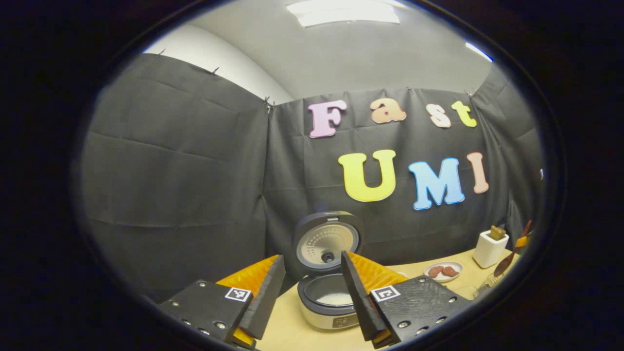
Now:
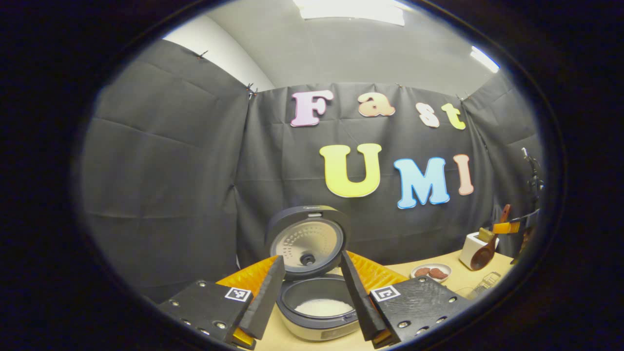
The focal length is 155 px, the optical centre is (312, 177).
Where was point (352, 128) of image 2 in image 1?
[366, 136]
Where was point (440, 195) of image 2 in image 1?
[455, 195]
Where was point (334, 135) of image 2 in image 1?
[351, 144]
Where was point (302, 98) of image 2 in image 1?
[317, 109]
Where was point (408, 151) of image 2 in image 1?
[421, 154]
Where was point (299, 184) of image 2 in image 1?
[321, 191]
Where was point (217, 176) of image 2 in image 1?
[245, 187]
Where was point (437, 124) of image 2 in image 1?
[448, 124]
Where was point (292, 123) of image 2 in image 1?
[311, 134]
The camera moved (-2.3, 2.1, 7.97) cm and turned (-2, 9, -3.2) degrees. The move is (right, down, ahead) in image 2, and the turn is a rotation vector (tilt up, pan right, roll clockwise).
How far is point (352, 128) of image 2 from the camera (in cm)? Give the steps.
In image 1: (366, 136)
Lens distortion: too large to triangulate
Depth by eye ≈ 90.8 cm
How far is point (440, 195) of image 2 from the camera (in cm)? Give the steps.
In image 1: (455, 195)
Lens distortion: too large to triangulate
Depth by eye ≈ 70.8 cm
